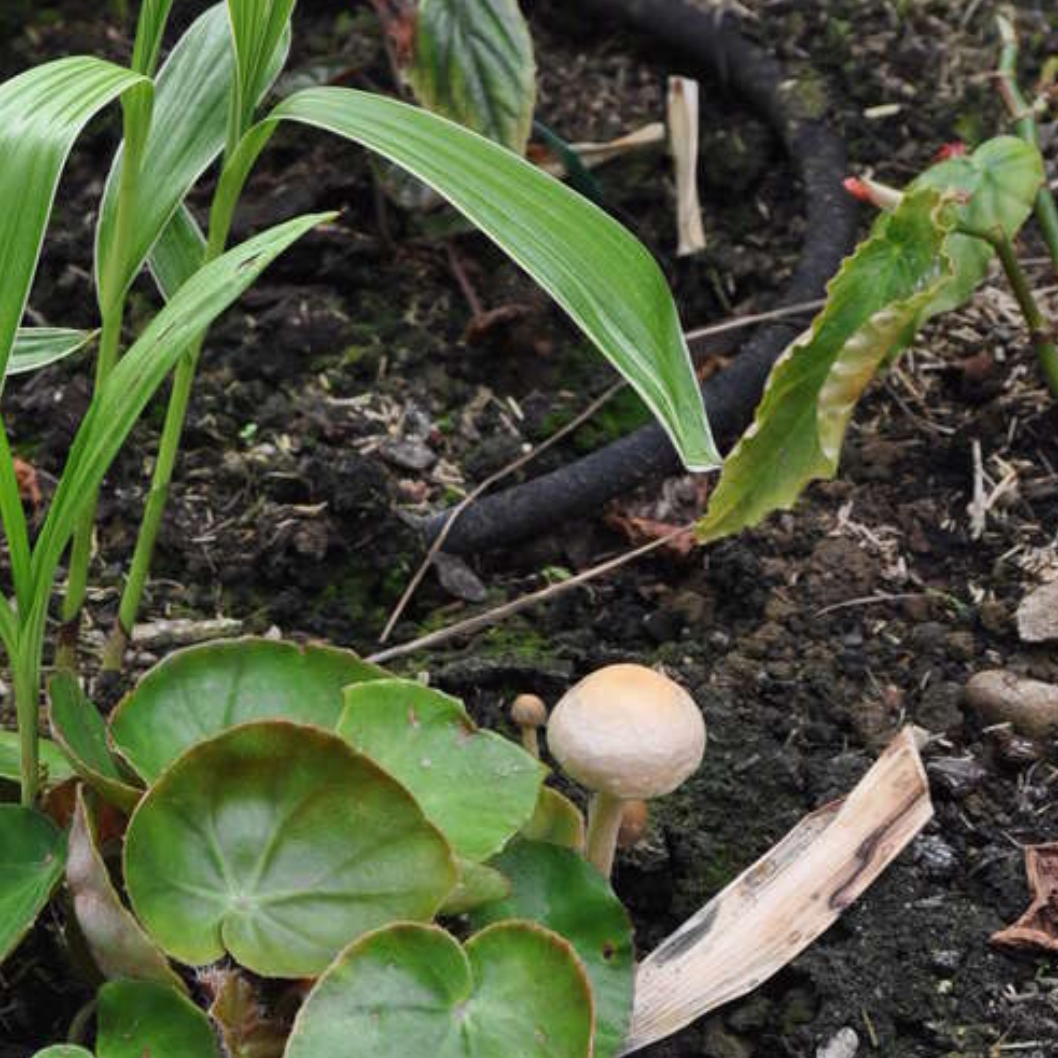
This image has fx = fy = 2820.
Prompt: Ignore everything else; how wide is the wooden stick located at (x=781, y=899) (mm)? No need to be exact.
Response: 24 millimeters

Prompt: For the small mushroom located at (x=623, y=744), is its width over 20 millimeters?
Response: yes

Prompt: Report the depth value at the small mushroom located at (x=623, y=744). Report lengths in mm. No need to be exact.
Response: 623 millimeters

